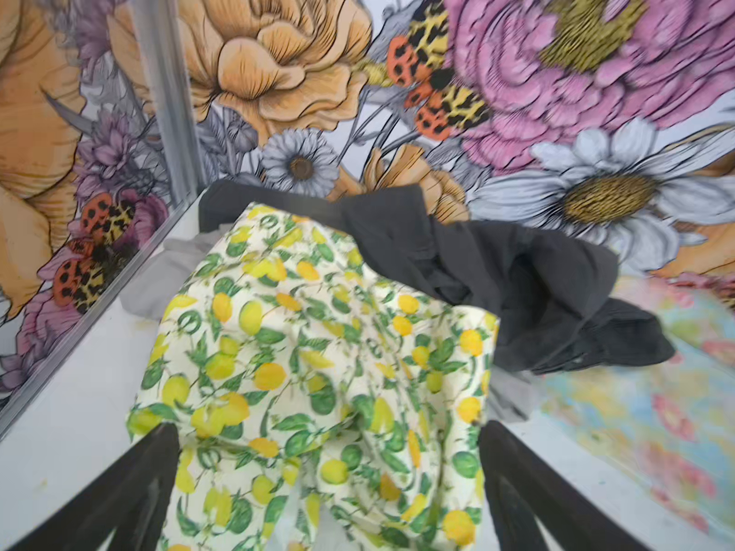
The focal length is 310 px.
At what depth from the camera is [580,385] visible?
41.4 centimetres

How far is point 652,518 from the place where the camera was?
343 mm

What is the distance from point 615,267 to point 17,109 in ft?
2.14

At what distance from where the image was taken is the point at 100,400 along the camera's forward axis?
0.27 metres

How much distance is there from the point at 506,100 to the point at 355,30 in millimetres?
203

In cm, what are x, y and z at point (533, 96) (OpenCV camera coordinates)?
(20.0, -20.6, 40.0)

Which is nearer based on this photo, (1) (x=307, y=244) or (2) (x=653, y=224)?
(1) (x=307, y=244)

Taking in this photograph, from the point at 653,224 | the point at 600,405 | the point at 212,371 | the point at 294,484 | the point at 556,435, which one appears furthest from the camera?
the point at 653,224

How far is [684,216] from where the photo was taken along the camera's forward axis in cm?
48.7

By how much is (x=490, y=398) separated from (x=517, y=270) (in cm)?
18.8

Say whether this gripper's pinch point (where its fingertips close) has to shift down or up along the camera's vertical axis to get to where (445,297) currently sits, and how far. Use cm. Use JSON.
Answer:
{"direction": "up", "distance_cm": 2.4}

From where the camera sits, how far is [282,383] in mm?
229

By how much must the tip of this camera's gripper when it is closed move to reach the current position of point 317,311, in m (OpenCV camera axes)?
(-0.030, -0.021, 0.156)

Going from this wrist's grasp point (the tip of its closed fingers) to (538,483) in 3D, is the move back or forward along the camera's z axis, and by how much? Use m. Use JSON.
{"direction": "back", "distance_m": 0.018}

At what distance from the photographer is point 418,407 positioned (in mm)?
276

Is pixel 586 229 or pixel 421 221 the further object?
pixel 586 229

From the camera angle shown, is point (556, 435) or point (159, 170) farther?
point (159, 170)

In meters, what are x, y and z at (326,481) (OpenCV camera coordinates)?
(-0.036, 0.160, 0.259)

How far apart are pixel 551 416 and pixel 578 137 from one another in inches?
12.78

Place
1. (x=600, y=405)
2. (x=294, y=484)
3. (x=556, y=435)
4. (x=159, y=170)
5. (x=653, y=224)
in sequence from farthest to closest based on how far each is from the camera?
(x=653, y=224), (x=159, y=170), (x=600, y=405), (x=556, y=435), (x=294, y=484)

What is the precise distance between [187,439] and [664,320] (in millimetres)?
650

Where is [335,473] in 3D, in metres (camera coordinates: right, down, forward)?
(-0.028, 0.153, 0.260)

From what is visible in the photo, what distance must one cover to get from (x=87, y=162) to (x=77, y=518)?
402mm

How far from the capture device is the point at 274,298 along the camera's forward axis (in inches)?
9.22

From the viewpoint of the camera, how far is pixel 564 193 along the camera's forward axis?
0.48 metres

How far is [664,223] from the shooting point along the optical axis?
0.50 m

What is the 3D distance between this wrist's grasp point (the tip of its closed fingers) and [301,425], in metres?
0.14
